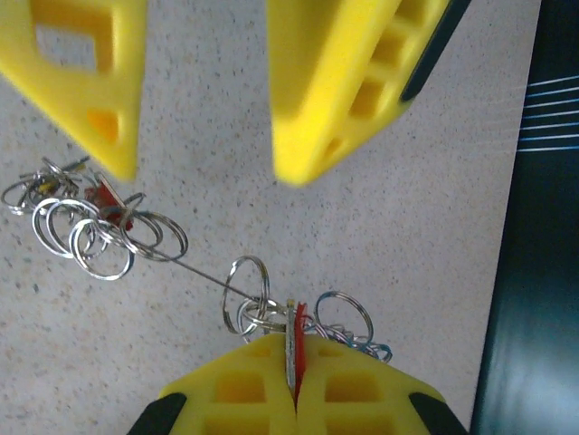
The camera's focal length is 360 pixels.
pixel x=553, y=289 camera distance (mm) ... 525
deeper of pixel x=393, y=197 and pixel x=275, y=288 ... pixel x=393, y=197
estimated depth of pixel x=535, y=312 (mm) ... 539
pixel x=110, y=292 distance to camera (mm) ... 239
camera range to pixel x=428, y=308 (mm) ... 464
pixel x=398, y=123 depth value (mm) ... 394
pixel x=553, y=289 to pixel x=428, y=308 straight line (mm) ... 222
